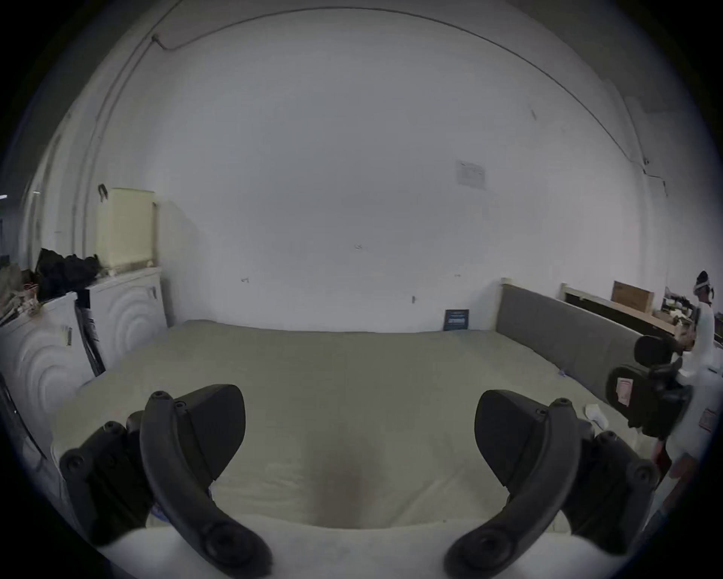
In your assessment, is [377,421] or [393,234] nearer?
[377,421]

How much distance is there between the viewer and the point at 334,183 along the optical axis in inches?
40.88

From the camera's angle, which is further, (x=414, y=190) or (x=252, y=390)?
(x=414, y=190)

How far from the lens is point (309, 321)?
1.18m

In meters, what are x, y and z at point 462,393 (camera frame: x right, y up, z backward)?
(0.349, -0.357, -0.635)

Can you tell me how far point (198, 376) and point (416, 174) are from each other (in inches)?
54.76

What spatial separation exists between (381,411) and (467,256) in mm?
1009

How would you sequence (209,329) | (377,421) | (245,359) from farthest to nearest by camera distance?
1. (209,329)
2. (245,359)
3. (377,421)

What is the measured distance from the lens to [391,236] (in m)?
1.12

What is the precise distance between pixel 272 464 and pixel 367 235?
1.05 m

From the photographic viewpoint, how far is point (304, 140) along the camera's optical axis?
967 mm

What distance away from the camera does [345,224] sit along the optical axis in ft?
3.58

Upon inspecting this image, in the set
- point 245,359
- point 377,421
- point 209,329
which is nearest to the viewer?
point 377,421

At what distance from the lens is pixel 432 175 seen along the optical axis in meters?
1.06

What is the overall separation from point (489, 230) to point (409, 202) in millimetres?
552

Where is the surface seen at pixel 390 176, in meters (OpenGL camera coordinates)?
(0.154, 0.618, -1.049)

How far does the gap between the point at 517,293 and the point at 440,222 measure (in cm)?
60.9

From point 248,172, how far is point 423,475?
4.826ft

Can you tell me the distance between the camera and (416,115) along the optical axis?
966 millimetres

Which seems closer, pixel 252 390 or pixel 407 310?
pixel 252 390

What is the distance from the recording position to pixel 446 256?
3.829 feet

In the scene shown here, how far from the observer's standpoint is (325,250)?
1.11 meters

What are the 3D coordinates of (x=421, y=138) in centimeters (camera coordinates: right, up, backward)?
(34.5, 87.9, -100.4)
